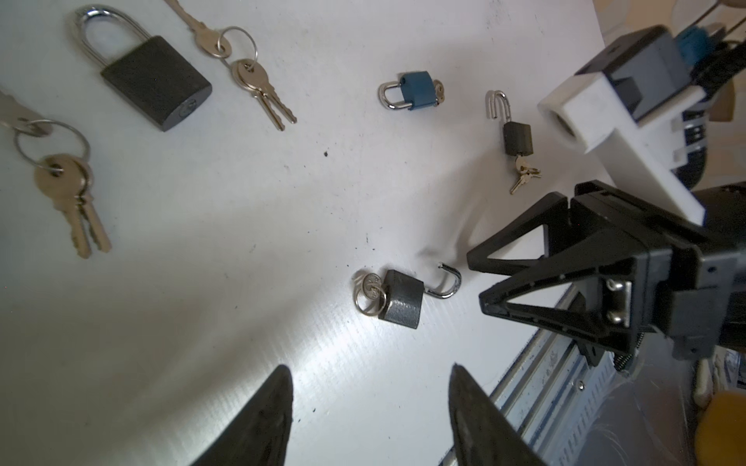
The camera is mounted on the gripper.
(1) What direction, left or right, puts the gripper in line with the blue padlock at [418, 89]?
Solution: Going by the photo, right.
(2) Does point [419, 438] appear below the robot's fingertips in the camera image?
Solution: Yes.
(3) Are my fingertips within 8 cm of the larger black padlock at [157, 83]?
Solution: no
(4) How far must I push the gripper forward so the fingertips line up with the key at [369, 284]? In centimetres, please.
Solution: It's 8.0 cm.
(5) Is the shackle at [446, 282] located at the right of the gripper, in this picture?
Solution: yes
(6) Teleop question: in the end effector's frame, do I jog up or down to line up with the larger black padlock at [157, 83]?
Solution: Go up.
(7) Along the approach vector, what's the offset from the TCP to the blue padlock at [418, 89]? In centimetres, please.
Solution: Around 16.3 cm to go.
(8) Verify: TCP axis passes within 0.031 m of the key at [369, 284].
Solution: yes
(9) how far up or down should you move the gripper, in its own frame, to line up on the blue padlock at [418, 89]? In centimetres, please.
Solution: You'd move 9.0 cm up.
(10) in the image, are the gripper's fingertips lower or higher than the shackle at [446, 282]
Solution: In the image, the gripper's fingertips appear lower than the shackle at [446, 282].
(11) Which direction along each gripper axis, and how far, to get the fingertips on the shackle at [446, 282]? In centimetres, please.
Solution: Move the gripper 6.2 cm right, 4.0 cm down and 10.8 cm forward.
